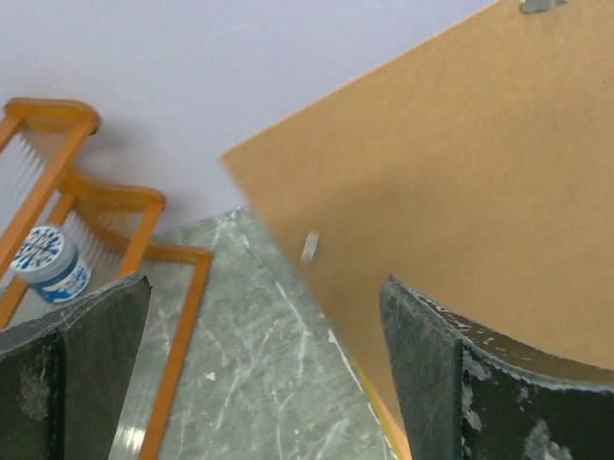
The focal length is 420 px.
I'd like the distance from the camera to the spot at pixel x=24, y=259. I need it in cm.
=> The camera is 41.2 cm from the spot at pixel x=24, y=259.
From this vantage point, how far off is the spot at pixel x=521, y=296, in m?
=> The depth is 0.273 m.
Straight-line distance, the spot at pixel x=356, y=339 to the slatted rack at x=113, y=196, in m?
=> Roughly 0.401 m in a straight line.
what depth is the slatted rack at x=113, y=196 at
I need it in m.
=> About 0.548 m.
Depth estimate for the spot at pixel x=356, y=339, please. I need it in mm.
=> The depth is 316 mm.
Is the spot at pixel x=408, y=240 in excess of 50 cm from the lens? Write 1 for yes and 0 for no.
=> 0
